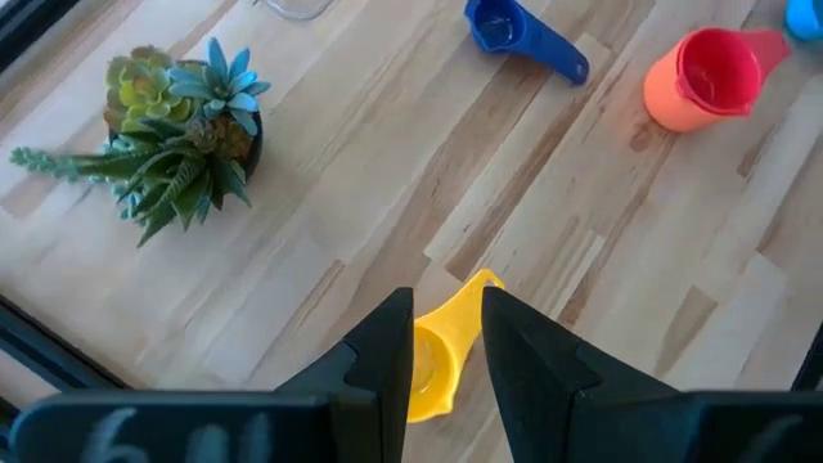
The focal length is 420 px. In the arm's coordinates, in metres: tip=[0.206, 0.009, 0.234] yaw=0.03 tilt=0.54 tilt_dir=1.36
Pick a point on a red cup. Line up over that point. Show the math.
Red cup: at (714, 71)
Going straight down, the gripper lands at: (386, 310)
Error right in the image ≈ 0.310 m
Error up in the image ≈ 0.223 m
Image right, in the arm's axes = (cos(yaw), sin(yaw)) = (cos(0.03), sin(0.03)) = (1.000, 0.030)
Image up, in the arm's axes = (-sin(yaw), cos(yaw)) = (-0.030, 1.000)
Move = error right × image right + error up × image up = 0.310 × (1.000, 0.030) + 0.223 × (-0.030, 1.000) = (0.303, 0.232) m
Target = tip + move = (0.206, 0.009) + (0.303, 0.232) = (0.509, 0.241) m
Distance to move = √(0.303² + 0.232²) = 0.382 m
Lined up to begin with (within 0.02 m)? 0.382 ≥ 0.02, so no
